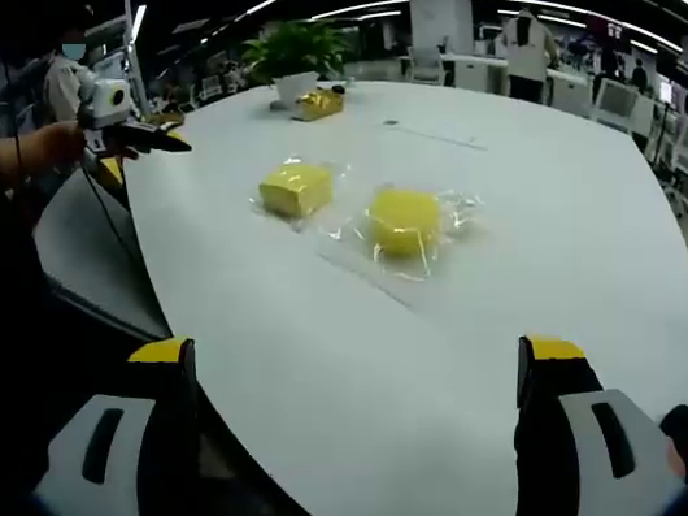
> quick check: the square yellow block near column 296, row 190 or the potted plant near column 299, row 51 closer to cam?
square yellow block
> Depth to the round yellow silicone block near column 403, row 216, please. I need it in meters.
0.272
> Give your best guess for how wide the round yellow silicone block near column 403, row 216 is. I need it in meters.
0.071
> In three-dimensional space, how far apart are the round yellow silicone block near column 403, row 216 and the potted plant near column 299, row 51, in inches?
30.3
